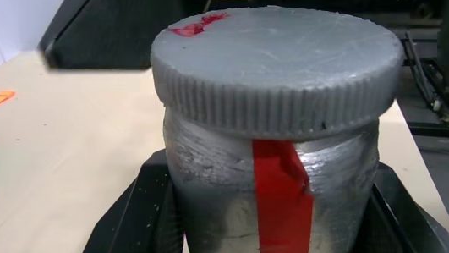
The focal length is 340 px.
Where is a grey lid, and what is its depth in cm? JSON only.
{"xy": [266, 73], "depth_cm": 5.5}
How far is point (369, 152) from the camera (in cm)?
6.1
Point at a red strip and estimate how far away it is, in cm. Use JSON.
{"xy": [281, 181], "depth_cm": 5.7}
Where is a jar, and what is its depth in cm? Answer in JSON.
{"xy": [265, 202], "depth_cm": 5.9}
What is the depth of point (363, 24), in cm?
7.1
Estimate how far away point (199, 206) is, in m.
0.065
